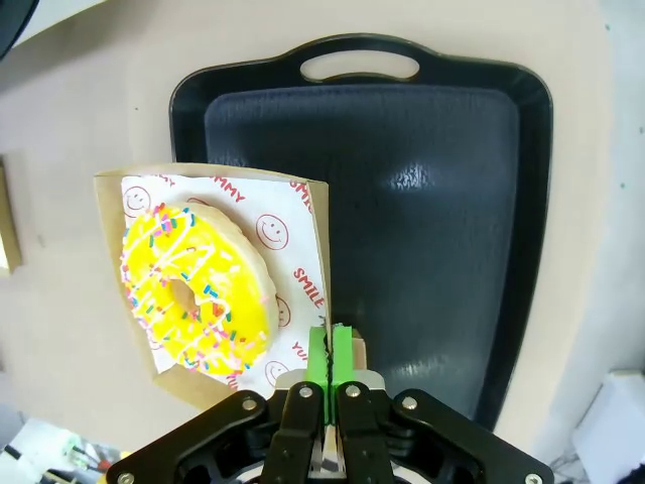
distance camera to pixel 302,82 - 25.0 centimeters
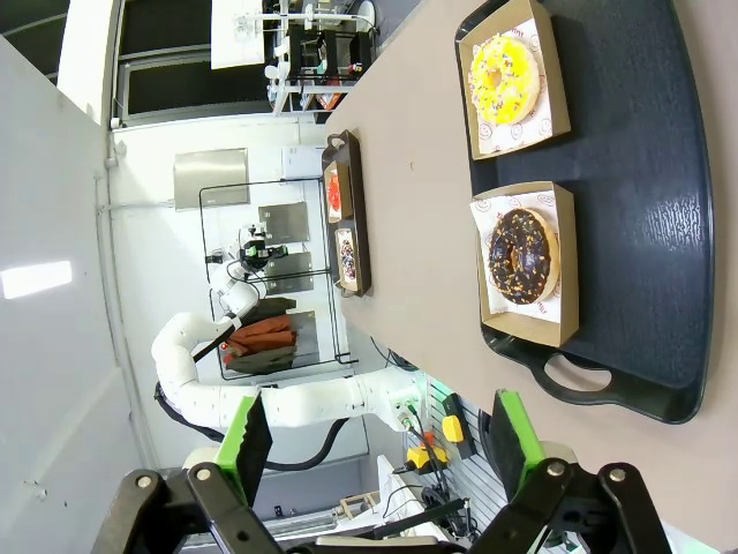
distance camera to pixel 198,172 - 395.0 centimeters
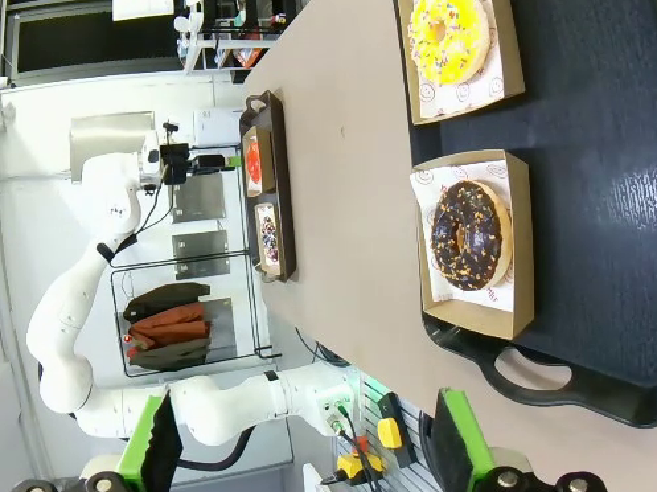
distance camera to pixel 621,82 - 26.4 centimeters
